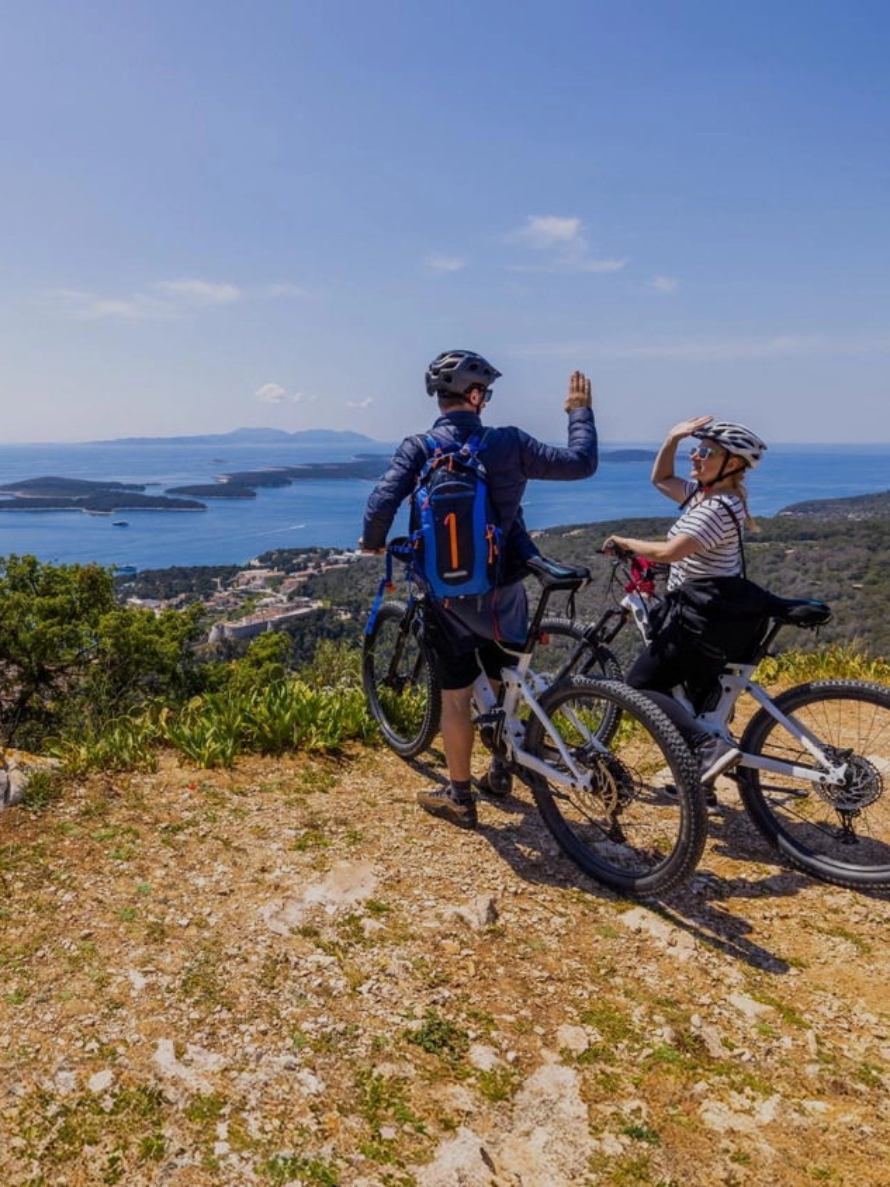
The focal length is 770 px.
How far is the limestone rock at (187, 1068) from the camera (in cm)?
284.4
